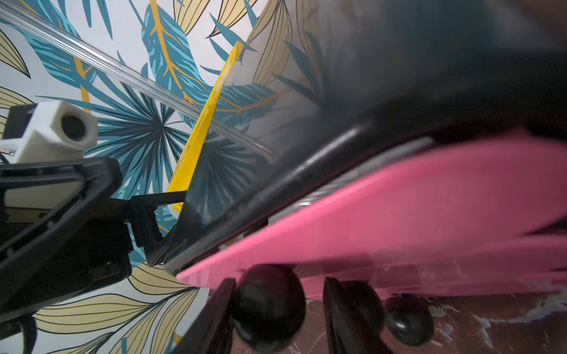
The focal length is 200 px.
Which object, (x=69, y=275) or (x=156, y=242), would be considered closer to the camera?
(x=69, y=275)

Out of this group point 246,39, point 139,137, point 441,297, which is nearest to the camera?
point 441,297

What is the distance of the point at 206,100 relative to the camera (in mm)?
616

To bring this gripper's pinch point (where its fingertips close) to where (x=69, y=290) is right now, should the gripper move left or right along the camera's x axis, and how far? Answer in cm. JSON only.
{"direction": "left", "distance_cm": 13.1}

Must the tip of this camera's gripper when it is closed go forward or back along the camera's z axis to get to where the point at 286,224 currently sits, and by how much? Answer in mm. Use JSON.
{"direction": "back", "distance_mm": 36}

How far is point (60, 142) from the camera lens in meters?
0.156

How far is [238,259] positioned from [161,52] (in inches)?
23.39

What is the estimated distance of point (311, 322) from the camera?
239 millimetres

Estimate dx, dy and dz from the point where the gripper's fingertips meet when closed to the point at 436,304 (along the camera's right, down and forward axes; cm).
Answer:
(12.3, 4.4, 5.9)

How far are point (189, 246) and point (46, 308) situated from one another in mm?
568

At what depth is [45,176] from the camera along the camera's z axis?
3.79 inches

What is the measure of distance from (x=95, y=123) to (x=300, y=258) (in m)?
0.215

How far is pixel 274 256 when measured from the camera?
8.0 centimetres

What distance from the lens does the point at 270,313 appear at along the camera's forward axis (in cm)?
7.6

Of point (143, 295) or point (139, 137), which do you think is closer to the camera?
point (143, 295)

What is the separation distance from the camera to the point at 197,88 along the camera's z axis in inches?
22.88

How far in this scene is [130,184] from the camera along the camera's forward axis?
1.746 ft

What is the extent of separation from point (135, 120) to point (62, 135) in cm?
49.5

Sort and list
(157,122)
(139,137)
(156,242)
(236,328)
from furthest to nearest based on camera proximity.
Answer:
(157,122) → (139,137) → (156,242) → (236,328)

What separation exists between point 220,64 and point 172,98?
23.1cm

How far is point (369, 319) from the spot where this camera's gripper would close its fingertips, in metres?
0.045

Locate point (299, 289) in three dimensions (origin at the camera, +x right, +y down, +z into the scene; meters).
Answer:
(0.009, 0.045, 0.084)

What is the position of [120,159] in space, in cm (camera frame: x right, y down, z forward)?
(-42.2, -3.6, 53.2)

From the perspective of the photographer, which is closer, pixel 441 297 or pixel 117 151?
pixel 441 297

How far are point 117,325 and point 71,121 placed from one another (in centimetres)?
51.2

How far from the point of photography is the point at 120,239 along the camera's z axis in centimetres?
18.4

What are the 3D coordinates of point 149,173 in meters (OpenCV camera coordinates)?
(-0.365, -0.002, 0.563)
